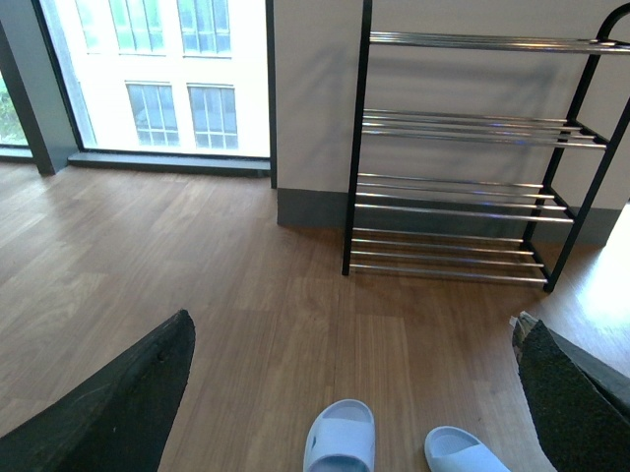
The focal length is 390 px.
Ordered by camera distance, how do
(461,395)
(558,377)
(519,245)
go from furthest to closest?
(519,245)
(461,395)
(558,377)

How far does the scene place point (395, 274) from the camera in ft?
3.063

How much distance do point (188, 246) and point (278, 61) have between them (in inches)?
20.11

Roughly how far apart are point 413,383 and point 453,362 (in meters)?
0.096

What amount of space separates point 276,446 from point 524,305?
0.601 meters

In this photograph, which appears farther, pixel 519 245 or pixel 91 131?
pixel 91 131

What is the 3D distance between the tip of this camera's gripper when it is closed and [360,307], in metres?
0.759

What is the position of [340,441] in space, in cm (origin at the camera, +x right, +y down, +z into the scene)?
(3.8, 29.3, 56.9)

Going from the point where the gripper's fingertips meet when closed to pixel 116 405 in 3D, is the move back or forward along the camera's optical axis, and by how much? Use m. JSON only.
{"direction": "back", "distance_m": 0.034}

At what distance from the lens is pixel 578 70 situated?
0.801m

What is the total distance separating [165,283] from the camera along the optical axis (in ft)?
2.966

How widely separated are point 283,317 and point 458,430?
382mm

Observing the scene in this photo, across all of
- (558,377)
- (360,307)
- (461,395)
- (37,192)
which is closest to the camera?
(558,377)

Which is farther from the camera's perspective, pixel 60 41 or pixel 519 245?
pixel 60 41

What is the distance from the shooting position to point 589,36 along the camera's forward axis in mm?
770

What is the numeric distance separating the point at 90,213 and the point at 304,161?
0.688 meters

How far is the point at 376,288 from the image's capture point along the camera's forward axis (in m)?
0.893

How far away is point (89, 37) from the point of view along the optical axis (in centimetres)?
152.7

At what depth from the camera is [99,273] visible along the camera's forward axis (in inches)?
36.84

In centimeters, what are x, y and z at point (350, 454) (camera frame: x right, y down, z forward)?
(5.2, 30.0, 54.6)

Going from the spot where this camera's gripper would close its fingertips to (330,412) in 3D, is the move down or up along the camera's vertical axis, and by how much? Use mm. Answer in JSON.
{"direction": "down", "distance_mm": 259}

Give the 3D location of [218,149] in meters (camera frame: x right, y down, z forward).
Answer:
(-0.422, -0.400, 1.732)

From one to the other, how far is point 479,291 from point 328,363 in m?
0.400

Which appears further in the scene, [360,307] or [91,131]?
[91,131]

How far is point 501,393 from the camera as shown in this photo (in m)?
0.672

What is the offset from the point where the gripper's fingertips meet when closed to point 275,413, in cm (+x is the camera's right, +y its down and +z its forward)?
(-7.2, 26.2, 53.8)

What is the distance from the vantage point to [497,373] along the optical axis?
0.708 metres
